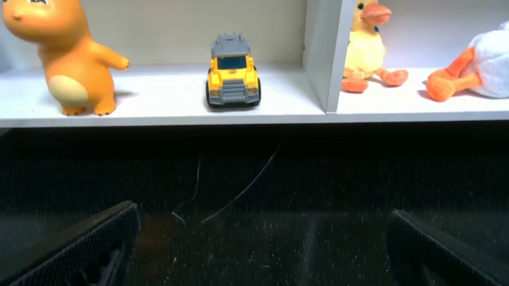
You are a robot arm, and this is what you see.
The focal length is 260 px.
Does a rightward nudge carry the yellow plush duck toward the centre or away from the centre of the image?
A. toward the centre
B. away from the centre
B
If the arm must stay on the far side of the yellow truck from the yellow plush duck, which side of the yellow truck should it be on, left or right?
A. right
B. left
B
